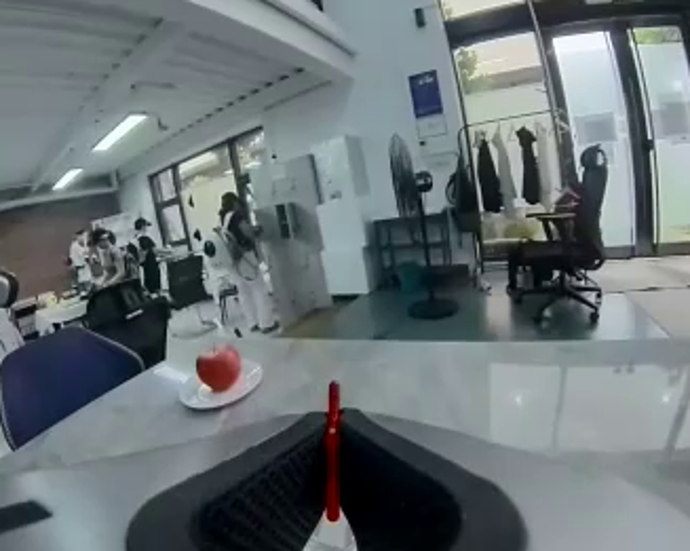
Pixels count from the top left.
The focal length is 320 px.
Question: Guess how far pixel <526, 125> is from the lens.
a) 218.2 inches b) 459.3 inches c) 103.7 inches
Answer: c) 103.7 inches

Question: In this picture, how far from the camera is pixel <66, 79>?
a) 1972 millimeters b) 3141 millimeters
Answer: a) 1972 millimeters

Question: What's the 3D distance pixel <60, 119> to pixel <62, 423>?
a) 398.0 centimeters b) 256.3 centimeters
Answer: a) 398.0 centimeters

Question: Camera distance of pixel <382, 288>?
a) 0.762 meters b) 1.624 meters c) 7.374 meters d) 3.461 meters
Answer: d) 3.461 meters

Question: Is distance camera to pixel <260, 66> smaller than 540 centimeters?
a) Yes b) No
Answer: a) Yes

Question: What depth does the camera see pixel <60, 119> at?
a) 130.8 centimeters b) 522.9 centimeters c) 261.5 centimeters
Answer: c) 261.5 centimeters

